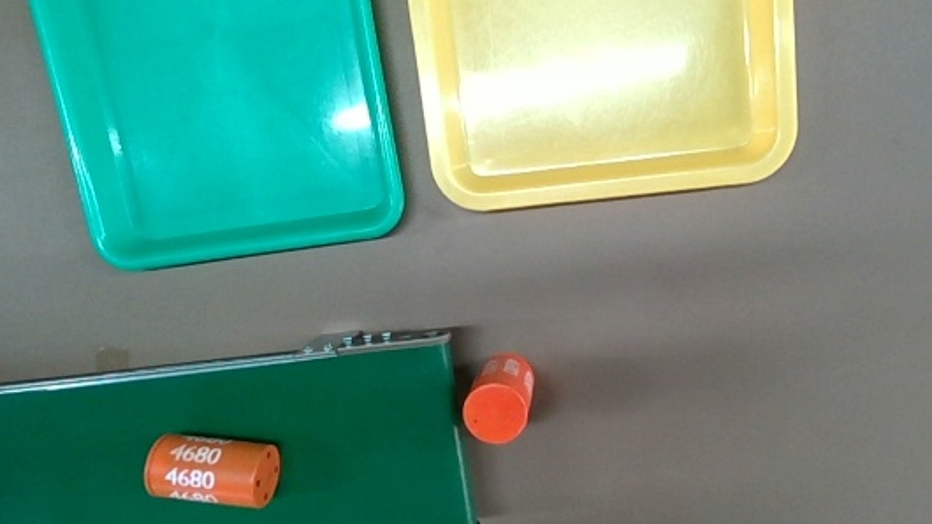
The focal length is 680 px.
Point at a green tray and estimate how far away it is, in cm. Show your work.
Position in the image: (201, 6)
Edges: (51, 81), (373, 27)
Size in the image = √((373 − 51)² + (81 − 27)²) = 326 px
Physical size ≈ 25.2 cm
Distance = focal length × physical size ÷ size in the image = 680 × 25.2 ÷ 326 = 52.6 cm
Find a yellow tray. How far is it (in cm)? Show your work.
Position in the image: (604, 20)
Edges: (417, 45), (791, 29)
Size in the image = √((791 − 417)² + (45 − 29)²) = 374 px
Physical size ≈ 26.5 cm
Distance = focal length × physical size ÷ size in the image = 680 × 26.5 ÷ 374 = 48.2 cm
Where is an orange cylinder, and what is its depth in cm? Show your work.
Position in the image: (197, 468)
Edges: (147, 462), (278, 478)
Size in the image = √((278 − 147)² + (478 − 462)²) = 132 px
Physical size ≈ 9.6 cm
Distance = focal length × physical size ÷ size in the image = 680 × 9.6 ÷ 132 = 49.5 cm
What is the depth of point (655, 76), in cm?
50.7
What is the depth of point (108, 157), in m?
0.537
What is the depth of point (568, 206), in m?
0.529
